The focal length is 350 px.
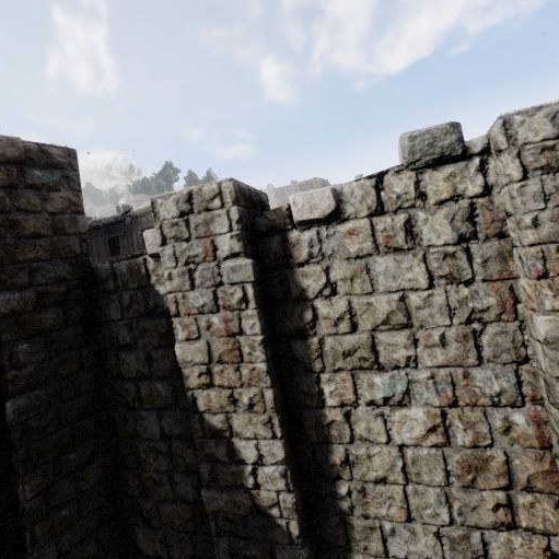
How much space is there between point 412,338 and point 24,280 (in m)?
5.39

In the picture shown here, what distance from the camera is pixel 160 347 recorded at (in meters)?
5.44

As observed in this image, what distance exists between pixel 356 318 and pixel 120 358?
381 cm

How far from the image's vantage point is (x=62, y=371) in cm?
542

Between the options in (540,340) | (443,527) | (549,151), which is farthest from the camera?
(443,527)

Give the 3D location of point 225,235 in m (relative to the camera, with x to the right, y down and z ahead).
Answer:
(-0.68, -0.57, 4.47)

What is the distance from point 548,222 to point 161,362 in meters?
5.23

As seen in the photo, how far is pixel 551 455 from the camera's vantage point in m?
3.87

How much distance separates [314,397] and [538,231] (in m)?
3.19

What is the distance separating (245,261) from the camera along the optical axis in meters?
4.39

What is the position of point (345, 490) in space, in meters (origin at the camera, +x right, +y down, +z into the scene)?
(0.86, 2.73, 4.66)

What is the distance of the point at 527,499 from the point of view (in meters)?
3.98

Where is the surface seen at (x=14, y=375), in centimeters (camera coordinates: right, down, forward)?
(-363, 131, 493)

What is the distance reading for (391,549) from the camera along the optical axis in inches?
178

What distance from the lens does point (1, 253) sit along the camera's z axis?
490 cm

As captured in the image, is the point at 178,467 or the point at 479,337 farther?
the point at 178,467

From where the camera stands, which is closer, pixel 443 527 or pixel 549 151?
pixel 549 151

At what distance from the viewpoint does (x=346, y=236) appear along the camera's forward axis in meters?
4.37

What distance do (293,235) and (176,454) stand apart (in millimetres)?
3789

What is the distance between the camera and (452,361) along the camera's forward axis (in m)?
4.10

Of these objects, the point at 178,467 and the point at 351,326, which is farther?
the point at 178,467

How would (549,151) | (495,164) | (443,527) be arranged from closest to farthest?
(549,151) < (495,164) < (443,527)

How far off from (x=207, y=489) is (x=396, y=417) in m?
2.72
